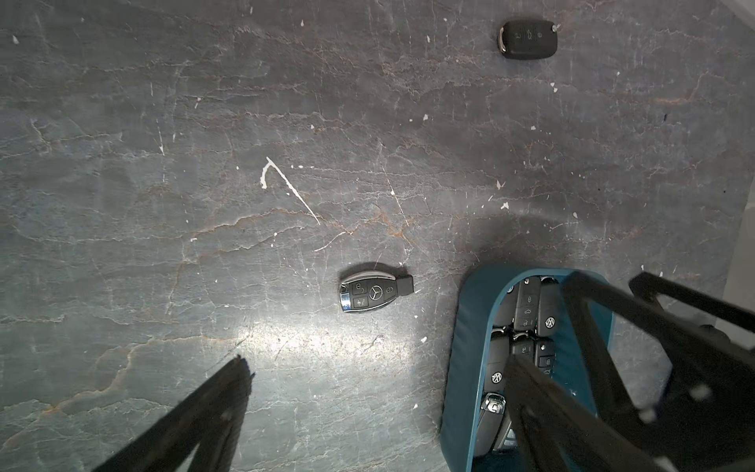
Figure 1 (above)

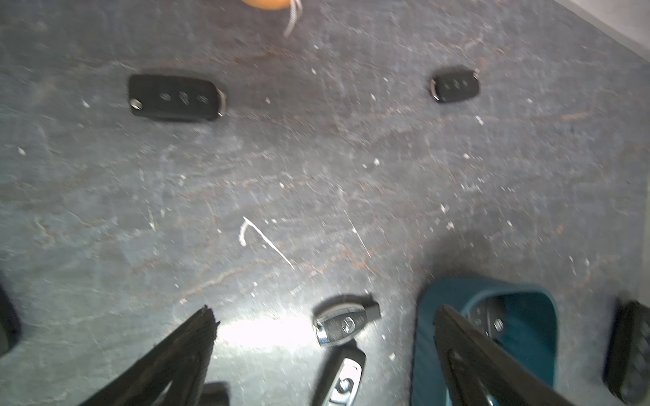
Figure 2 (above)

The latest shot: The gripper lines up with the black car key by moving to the left.
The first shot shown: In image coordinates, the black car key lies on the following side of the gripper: right.
